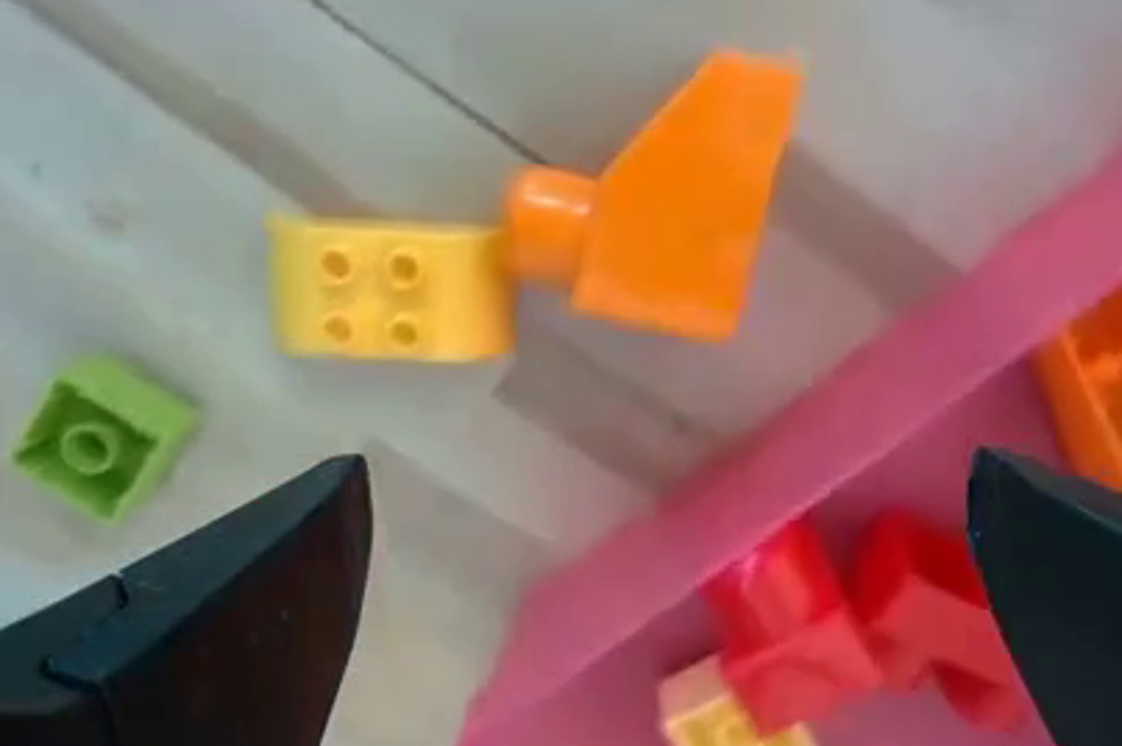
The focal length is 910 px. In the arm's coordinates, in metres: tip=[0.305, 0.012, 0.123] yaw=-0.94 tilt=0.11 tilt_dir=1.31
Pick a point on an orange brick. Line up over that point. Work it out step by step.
Orange brick: at (666, 204)
Spot straight below the gripper: (683, 311)
Gap right in the picture ≈ -0.004 m
Gap up in the picture ≈ 0.024 m
Picture right, in the arm's axes = (cos(yaw), sin(yaw)) = (cos(-0.94), sin(-0.94)) = (0.590, -0.808)
Picture up, in the arm's axes = (-sin(yaw), cos(yaw)) = (0.808, 0.590)
Move = gap right × picture right + gap up × picture up = -0.004 × (0.590, -0.808) + 0.024 × (0.808, 0.590) = (0.017, 0.017) m
New position = tip + move = (0.305, 0.012) + (0.017, 0.017) = (0.322, 0.029) m
Distance to move = √(0.017² + 0.017²) = 0.024 m
Already lined up (within 0.02 m)? 0.024 ≥ 0.02, so no
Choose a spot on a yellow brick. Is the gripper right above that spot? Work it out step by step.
Yellow brick: at (388, 293)
Spot straight below the gripper: (683, 311)
Gap right in the picture ≈ -0.070 m
Gap up in the picture ≈ 0.001 m
Picture right, in the arm's axes = (cos(yaw), sin(yaw)) = (cos(-0.94), sin(-0.94)) = (0.590, -0.808)
Picture up, in the arm's axes = (-sin(yaw), cos(yaw)) = (0.808, 0.590)
Move = gap right × picture right + gap up × picture up = -0.070 × (0.590, -0.808) + 0.001 × (0.808, 0.590) = (-0.040, 0.057) m
New position = tip + move = (0.305, 0.012) + (-0.040, 0.057) = (0.265, 0.069) m
Distance to move = √((-0.040)² + 0.057²) = 0.070 m
Lined up (within 0.02 m)? 0.070 ≥ 0.02, so no
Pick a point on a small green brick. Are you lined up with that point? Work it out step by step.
Small green brick: at (107, 435)
Spot straight below the gripper: (683, 311)
Gap right in the picture ≈ -0.145 m
Gap up in the picture ≈ -0.037 m
Picture right, in the arm's axes = (cos(yaw), sin(yaw)) = (cos(-0.94), sin(-0.94)) = (0.590, -0.808)
Picture up, in the arm's axes = (-sin(yaw), cos(yaw)) = (0.808, 0.590)
Move = gap right × picture right + gap up × picture up = -0.145 × (0.590, -0.808) + (-0.037) × (0.808, 0.590) = (-0.115, 0.095) m
New position = tip + move = (0.305, 0.012) + (-0.115, 0.095) = (0.190, 0.107) m
Distance to move = √((-0.115)² + 0.095²) = 0.149 m
Lined up (within 0.02 m)? 0.149 ≥ 0.02, so no
